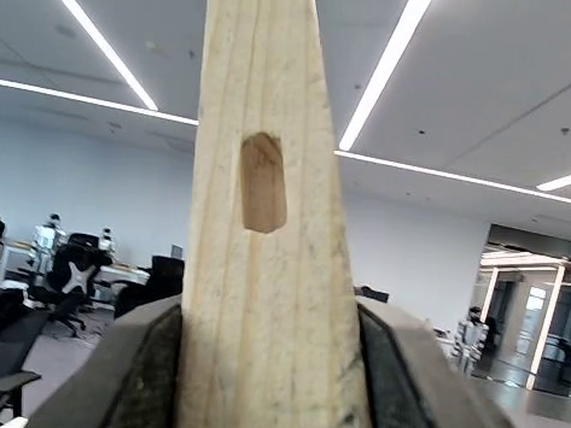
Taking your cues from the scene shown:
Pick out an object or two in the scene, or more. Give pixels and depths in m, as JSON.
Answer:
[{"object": "loose leg", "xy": [269, 230], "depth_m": 0.090}]

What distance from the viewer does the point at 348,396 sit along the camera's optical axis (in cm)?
6.8

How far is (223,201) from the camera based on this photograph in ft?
0.295

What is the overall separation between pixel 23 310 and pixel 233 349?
4.499 ft

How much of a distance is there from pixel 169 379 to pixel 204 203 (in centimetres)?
4.2

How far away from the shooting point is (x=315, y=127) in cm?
9.6

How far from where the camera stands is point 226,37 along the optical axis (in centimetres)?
11.6

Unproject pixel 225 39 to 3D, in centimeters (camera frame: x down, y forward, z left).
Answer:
(-5.0, 11.6, 1.8)

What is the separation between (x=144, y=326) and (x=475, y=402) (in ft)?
0.186

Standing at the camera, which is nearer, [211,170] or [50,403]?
[50,403]

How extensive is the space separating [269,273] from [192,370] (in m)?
0.026

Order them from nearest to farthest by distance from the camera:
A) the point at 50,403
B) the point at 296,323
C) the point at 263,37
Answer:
the point at 50,403 < the point at 296,323 < the point at 263,37

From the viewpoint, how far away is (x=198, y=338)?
7.3 centimetres

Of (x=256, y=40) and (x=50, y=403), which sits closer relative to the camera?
(x=50, y=403)

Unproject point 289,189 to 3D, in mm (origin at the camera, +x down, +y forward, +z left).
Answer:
(-5, 88, -1)

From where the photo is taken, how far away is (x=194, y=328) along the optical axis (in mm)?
74

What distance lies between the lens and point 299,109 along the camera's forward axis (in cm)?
9.8

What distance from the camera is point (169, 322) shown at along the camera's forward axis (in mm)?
70
